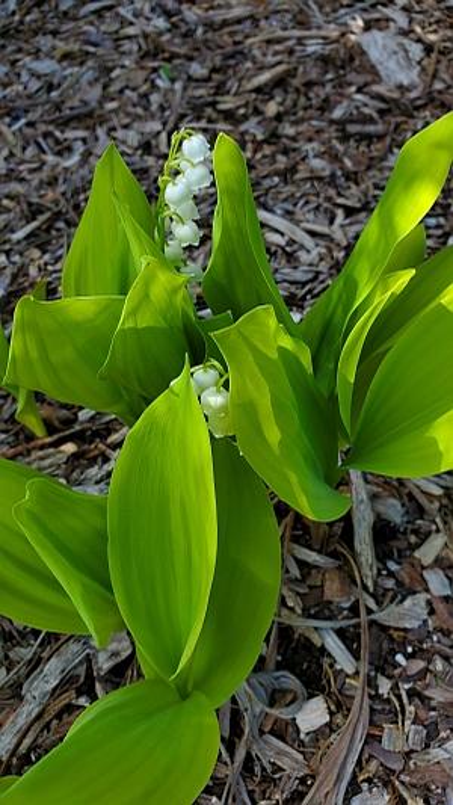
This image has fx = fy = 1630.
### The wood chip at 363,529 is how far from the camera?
Roughly 901 mm

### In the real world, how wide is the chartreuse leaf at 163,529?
Roughly 48 mm

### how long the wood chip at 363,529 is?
Roughly 67 mm

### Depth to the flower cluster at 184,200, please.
Roughly 792 mm

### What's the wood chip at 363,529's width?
Roughly 10 mm

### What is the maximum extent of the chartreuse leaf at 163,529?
Roughly 139 mm

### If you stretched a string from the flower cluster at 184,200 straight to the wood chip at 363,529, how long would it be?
Roughly 222 mm

